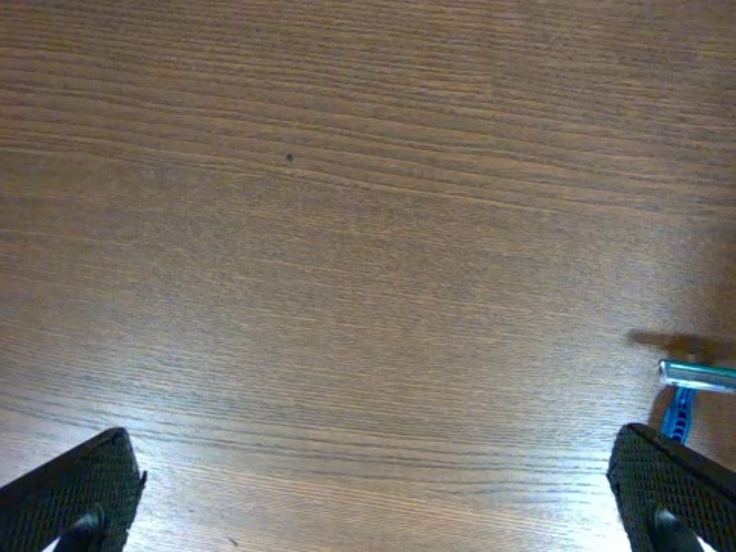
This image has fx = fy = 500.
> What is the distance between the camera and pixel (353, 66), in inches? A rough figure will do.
10 in.
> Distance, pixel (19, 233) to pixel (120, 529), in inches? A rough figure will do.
10 in.
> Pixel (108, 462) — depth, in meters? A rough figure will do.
0.09 m.
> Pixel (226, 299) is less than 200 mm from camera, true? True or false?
False.
